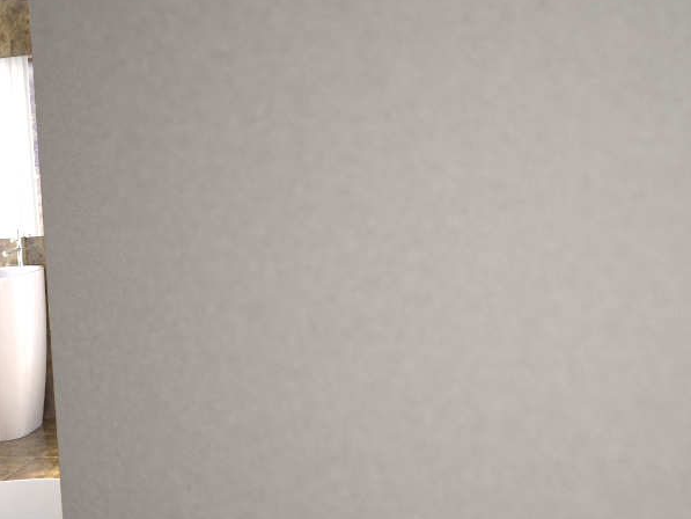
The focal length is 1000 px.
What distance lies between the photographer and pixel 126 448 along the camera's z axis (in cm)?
167

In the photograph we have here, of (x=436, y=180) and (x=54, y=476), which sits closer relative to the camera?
(x=436, y=180)

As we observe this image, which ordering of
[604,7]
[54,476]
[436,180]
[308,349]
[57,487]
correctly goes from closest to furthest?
[604,7] < [436,180] < [308,349] < [57,487] < [54,476]

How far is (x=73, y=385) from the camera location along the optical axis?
1.68 meters

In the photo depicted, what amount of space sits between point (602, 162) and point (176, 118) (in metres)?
0.64

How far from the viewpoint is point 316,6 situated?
1455mm

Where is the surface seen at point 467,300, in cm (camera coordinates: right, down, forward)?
(17, 5, 147)

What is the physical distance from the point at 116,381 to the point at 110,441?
0.09 m

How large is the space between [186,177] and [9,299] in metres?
4.52

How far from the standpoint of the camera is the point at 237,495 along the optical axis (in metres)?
1.63

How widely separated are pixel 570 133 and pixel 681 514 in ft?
1.68

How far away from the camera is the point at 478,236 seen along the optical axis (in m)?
1.45

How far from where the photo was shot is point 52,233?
1649mm

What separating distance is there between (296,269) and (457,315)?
9.7 inches

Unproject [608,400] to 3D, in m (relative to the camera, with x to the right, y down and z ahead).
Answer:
(0.35, 0.18, 1.44)

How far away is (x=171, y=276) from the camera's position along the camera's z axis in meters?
1.60

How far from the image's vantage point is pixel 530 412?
1478 millimetres

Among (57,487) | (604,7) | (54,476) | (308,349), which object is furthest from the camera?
(54,476)

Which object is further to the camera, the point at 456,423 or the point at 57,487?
the point at 57,487

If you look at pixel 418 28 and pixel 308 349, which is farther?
pixel 308 349

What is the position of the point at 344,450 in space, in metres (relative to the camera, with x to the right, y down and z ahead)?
(0.00, 0.26, 1.57)

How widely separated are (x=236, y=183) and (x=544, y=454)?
58 centimetres

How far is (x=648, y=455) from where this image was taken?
4.73 ft
